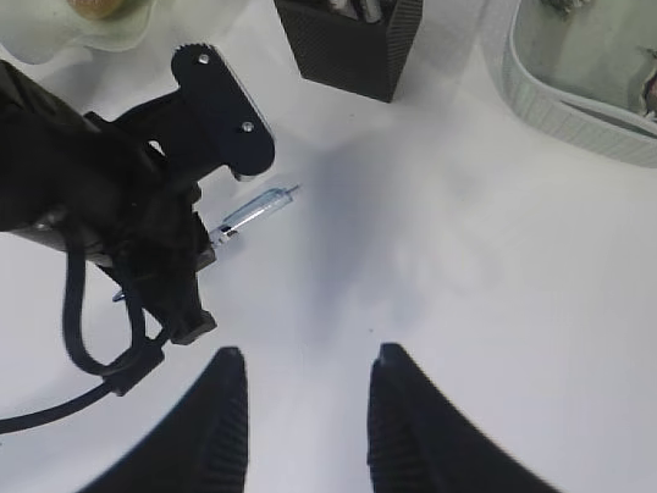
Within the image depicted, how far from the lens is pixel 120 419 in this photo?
0.43 m

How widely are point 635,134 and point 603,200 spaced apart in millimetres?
81

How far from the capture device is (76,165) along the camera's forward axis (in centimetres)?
23.0

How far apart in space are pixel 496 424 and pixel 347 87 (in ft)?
0.83

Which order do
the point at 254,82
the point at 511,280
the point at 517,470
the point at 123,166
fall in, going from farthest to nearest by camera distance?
the point at 254,82 > the point at 511,280 > the point at 123,166 > the point at 517,470

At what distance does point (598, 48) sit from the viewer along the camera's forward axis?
42.3 cm

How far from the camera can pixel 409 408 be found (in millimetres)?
92

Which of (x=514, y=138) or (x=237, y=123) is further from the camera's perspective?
(x=514, y=138)

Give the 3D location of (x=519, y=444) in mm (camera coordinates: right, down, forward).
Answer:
(123, 127, 394)

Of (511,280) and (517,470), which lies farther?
(511,280)

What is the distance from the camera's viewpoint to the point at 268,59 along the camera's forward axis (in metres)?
0.46

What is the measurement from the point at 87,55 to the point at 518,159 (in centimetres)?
34.4

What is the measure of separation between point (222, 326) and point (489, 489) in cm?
37.2

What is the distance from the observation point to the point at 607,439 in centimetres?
38.8

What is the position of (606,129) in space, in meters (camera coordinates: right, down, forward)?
(0.157, -0.066, 0.346)

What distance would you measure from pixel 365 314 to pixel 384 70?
16.4 centimetres

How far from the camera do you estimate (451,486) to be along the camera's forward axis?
0.07m

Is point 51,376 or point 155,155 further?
point 51,376

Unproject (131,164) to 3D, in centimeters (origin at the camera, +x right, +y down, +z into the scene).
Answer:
(-8.7, -3.6, 26.2)

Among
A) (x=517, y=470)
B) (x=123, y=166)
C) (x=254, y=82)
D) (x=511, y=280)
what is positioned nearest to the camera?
(x=517, y=470)

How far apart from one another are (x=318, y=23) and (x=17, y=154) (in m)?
0.21

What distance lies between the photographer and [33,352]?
17.55 inches

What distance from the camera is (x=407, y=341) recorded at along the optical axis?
1.354 feet
